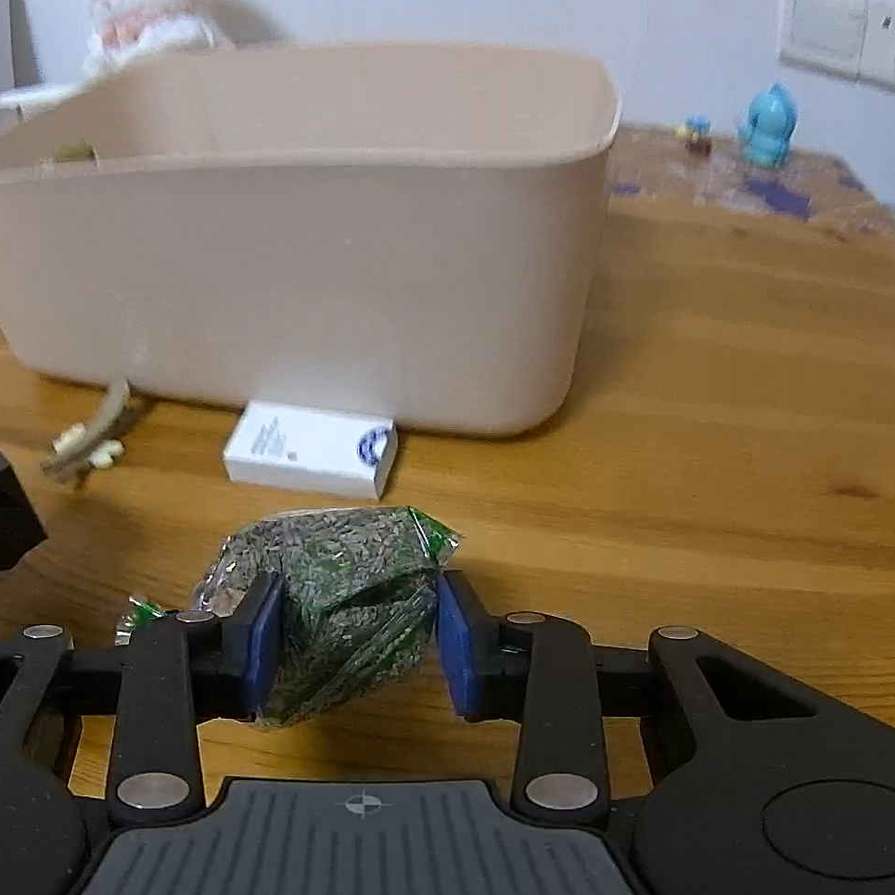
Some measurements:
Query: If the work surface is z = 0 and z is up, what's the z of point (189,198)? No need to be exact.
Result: Its height is 109 millimeters.
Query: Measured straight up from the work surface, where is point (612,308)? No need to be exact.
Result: Its height is 0 millimeters.
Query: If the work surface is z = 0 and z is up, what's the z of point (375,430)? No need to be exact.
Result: Its height is 15 millimeters.
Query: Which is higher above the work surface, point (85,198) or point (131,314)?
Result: Point (85,198) is higher.
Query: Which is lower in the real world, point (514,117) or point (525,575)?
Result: It's point (525,575).
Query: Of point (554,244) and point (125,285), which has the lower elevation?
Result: Point (125,285) is lower.
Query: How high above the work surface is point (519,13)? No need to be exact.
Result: It's 103 millimeters up.
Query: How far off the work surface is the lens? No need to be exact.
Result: The camera is at 188 millimeters.
